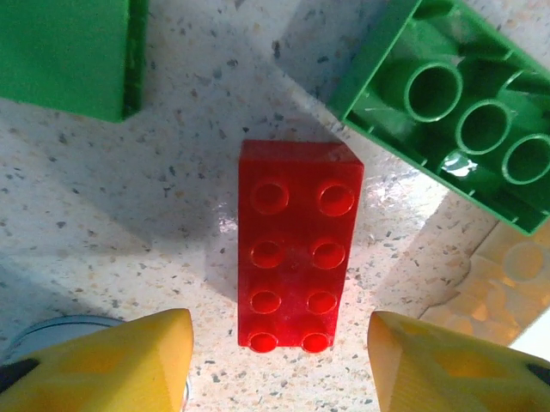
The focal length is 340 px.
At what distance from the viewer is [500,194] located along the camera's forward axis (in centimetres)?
9.3

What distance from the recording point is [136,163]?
0.10 meters

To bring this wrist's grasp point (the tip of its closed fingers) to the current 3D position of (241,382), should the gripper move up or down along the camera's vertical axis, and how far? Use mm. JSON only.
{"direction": "down", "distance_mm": 42}

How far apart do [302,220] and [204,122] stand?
4.0 cm

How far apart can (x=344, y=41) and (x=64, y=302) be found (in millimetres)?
128

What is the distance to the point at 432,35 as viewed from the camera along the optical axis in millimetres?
85

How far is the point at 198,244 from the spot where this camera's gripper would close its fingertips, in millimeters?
40

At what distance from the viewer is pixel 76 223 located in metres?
0.11

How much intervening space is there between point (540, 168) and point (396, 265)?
5.4 cm

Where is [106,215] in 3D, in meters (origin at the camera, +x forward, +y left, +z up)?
(0.107, 0.054, -0.003)

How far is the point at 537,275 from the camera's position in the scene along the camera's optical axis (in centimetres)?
9.6

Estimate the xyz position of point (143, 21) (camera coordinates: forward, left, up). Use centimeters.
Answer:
(8.1, 3.2, 4.5)

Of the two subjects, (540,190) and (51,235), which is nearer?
(540,190)

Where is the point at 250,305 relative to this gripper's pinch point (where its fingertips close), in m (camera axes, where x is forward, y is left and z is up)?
(0.002, 0.008, 0.006)

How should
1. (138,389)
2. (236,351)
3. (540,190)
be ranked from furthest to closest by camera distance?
1. (236,351)
2. (540,190)
3. (138,389)

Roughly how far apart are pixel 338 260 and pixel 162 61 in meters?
0.07

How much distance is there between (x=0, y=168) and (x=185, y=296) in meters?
0.07

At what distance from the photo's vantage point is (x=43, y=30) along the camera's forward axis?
71mm

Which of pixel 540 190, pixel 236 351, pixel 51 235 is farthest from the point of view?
pixel 236 351

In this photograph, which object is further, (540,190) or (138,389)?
(540,190)

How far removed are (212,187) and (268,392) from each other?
100 millimetres

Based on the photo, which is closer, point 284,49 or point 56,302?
point 284,49

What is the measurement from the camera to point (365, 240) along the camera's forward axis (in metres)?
0.12

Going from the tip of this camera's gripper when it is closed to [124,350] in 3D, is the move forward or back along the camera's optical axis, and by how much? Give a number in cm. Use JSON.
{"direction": "back", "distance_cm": 2.4}

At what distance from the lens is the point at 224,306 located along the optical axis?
0.412ft

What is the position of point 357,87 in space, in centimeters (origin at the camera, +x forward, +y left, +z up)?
(7.8, -1.9, 2.8)

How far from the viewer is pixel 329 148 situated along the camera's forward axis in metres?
0.09
